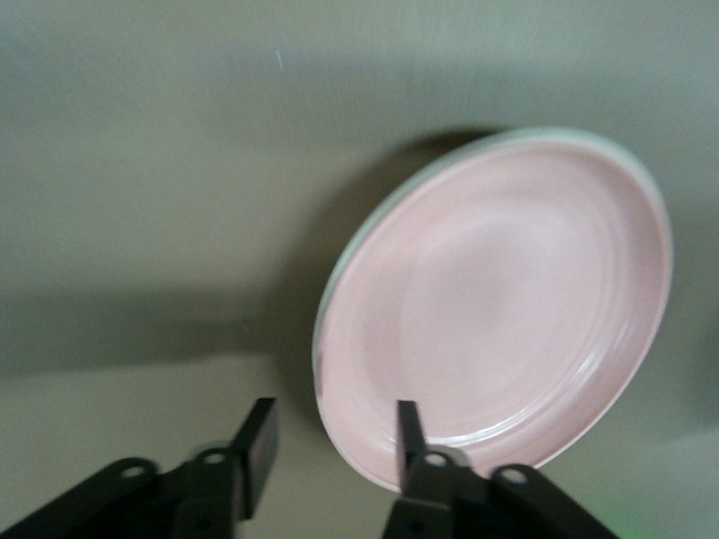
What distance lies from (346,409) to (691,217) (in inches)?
8.86

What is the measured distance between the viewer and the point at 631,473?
349 millimetres

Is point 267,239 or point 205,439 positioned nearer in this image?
point 267,239

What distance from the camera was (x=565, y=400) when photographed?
257 mm

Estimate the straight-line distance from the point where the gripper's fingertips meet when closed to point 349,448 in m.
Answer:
0.055

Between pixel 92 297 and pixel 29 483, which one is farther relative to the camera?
pixel 29 483

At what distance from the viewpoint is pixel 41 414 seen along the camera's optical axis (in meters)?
0.194

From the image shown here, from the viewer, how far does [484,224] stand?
0.654 ft

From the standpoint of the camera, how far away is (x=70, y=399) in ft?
0.638

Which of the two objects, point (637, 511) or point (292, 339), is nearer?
point (292, 339)

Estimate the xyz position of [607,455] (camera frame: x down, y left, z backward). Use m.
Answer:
(0.137, -0.185, -0.327)

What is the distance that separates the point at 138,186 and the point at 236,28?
0.068 metres

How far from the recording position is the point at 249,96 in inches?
6.39

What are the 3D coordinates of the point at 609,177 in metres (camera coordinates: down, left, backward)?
(-0.044, -0.113, -0.198)

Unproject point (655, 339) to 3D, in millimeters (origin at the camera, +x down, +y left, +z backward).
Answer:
(43, -193, -285)

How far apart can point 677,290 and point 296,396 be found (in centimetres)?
24.5

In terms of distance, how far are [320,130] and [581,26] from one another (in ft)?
0.400

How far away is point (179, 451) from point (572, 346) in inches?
8.73

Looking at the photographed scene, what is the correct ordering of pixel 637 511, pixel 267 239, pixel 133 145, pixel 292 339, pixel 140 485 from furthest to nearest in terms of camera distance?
pixel 637 511 > pixel 292 339 > pixel 267 239 > pixel 133 145 > pixel 140 485

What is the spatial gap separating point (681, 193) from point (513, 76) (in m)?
0.131

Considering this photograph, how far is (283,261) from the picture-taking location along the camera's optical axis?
19.4 cm

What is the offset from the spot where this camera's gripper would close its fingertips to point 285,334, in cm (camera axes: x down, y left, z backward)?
(-3.3, 2.7, -4.6)

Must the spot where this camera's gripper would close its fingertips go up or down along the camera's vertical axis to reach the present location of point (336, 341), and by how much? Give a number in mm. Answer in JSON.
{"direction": "up", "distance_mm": 32}

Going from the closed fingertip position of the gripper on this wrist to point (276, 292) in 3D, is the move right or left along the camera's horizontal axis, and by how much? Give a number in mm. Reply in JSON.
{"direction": "left", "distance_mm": 29}

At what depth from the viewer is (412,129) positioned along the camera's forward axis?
0.605 ft

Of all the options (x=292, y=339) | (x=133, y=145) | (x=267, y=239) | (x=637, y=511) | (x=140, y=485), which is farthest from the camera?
(x=637, y=511)

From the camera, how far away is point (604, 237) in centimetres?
21.9
